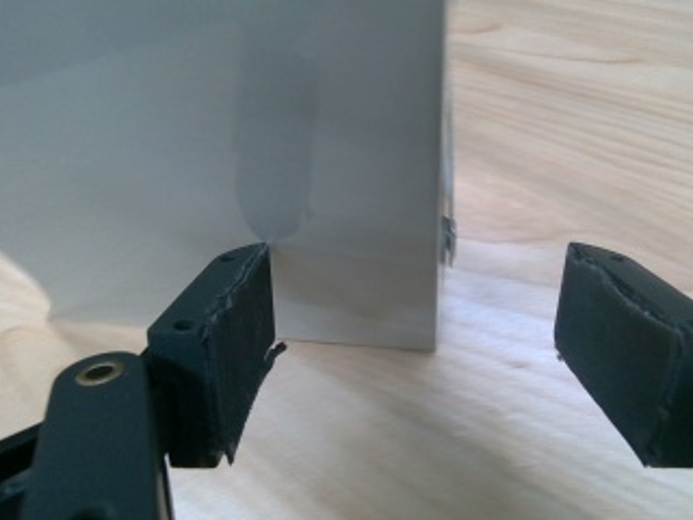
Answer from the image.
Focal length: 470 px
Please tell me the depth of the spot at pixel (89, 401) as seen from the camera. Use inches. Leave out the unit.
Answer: 2.5
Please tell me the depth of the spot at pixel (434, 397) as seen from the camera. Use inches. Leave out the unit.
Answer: 5.5
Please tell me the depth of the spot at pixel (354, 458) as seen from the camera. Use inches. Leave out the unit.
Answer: 5.3
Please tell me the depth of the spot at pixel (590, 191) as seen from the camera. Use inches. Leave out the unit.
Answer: 6.5
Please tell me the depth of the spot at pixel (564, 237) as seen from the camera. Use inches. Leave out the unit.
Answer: 6.2
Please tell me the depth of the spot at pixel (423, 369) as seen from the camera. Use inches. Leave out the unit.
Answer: 5.6
